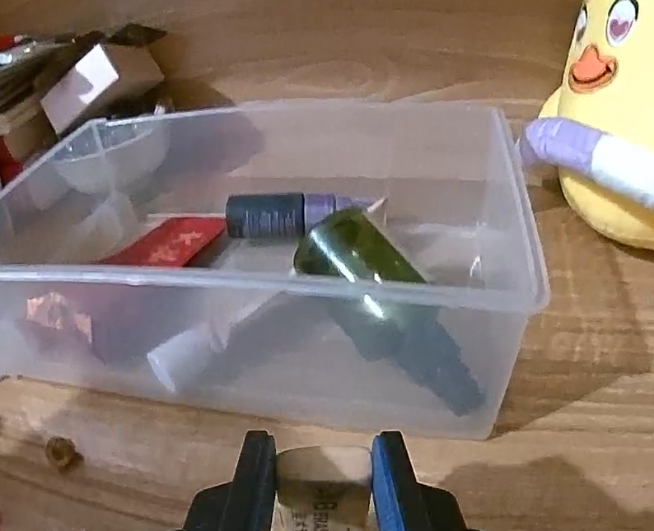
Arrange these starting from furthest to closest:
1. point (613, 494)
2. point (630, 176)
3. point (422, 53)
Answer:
point (422, 53), point (630, 176), point (613, 494)

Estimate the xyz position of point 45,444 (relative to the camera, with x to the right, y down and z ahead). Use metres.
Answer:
(-0.128, 0.078, 0.195)

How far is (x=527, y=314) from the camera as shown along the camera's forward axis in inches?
5.23

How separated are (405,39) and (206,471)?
0.313 metres

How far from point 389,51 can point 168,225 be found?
0.661ft

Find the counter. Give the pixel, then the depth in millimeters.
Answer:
(614, 517), 144 millimeters

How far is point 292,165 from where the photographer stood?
29.8 cm

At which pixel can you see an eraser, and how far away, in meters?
(322, 501), 0.117 meters

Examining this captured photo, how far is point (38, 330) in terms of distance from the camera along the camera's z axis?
0.195 metres

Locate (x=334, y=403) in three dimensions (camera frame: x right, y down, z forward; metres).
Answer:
(0.003, 0.051, 0.184)

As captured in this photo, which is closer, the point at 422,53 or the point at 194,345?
the point at 194,345

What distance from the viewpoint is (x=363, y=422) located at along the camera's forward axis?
18.8 cm

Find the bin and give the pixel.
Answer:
[516,237]

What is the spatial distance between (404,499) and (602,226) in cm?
22.3

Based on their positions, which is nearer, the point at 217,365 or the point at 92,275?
the point at 92,275

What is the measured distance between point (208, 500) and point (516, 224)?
0.141m

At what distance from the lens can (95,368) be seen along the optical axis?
0.205 meters

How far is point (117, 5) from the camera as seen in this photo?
0.358 m

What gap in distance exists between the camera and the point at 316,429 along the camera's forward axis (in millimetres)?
193

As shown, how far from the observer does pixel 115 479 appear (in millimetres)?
179
